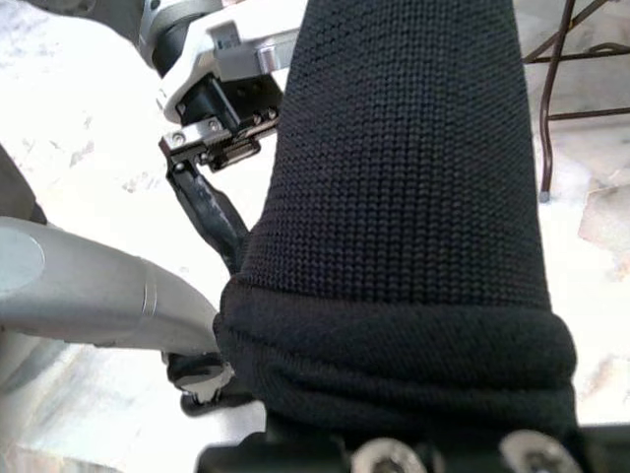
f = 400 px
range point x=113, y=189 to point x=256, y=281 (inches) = 48.6
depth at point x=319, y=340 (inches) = 2.8
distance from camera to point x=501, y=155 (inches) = 3.3
